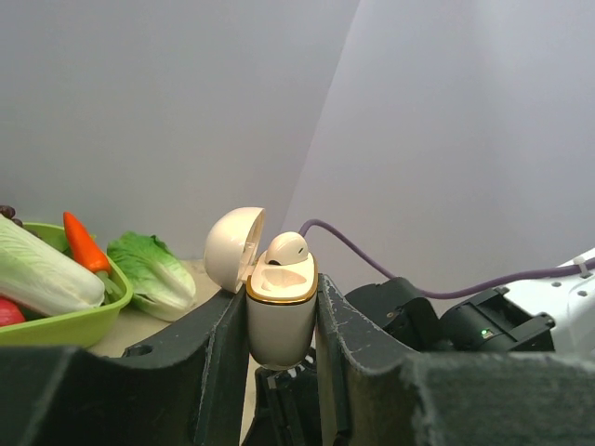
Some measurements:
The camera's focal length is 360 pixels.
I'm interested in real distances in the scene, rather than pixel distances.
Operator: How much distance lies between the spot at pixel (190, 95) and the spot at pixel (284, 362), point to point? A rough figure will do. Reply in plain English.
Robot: It's about 27 in.
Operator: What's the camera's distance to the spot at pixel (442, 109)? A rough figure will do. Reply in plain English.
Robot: Around 31 in.
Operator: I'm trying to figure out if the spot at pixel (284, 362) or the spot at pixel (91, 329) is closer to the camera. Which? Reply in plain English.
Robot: The nearer one is the spot at pixel (284, 362).
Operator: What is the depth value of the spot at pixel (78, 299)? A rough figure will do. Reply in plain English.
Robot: The camera is 17 in from the spot at pixel (78, 299).
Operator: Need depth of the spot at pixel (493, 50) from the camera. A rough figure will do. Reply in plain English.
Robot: That's 28 in.
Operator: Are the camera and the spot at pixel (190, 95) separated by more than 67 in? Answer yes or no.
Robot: No.
